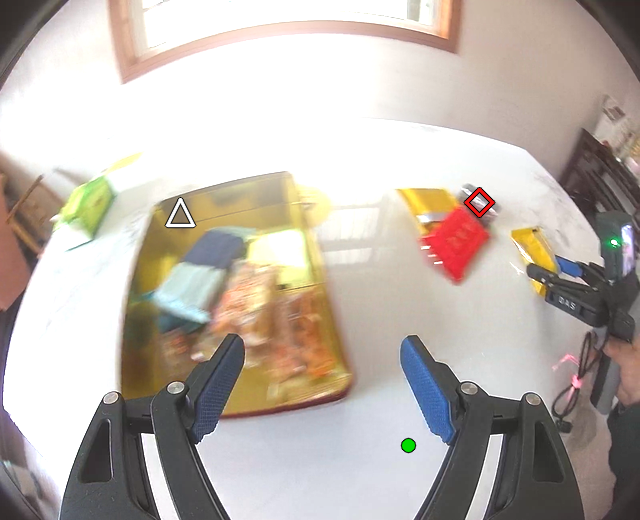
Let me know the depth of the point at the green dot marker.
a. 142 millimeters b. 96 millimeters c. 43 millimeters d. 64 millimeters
a
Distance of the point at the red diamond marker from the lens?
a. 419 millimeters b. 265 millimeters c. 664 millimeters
b
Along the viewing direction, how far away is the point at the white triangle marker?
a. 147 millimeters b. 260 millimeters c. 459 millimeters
b
